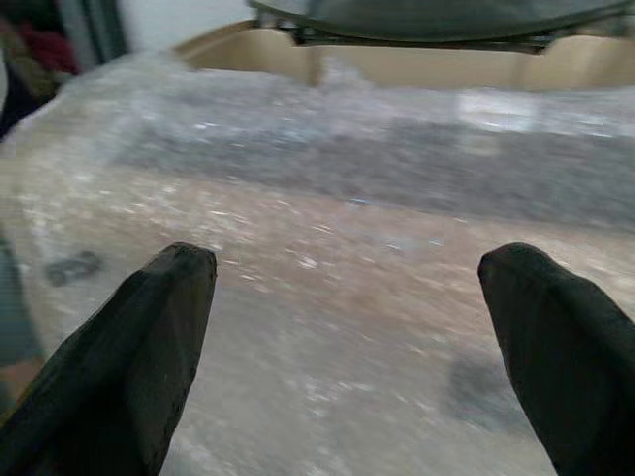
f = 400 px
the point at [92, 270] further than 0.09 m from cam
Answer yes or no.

Yes

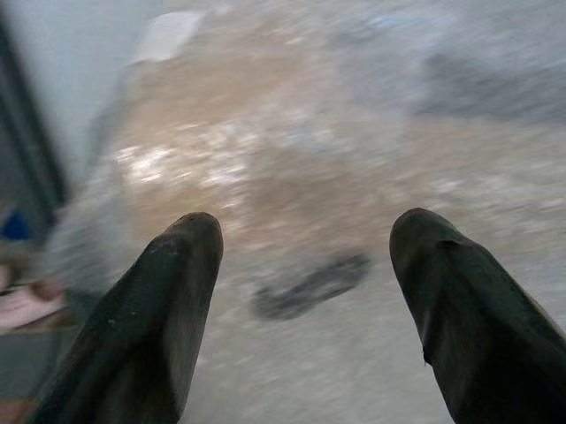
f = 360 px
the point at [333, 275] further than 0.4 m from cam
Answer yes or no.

No

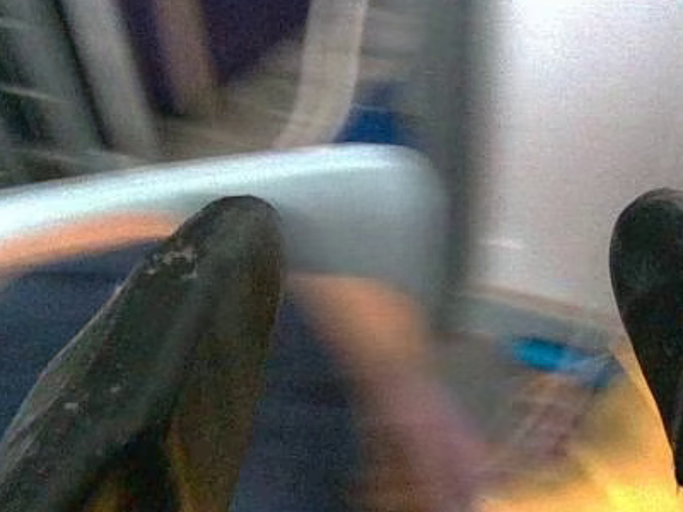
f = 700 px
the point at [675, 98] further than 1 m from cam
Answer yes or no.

No

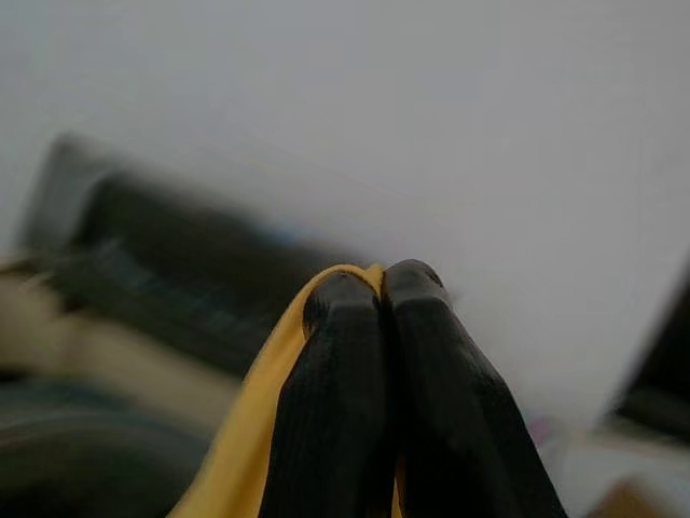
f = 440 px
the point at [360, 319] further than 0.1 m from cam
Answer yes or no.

No

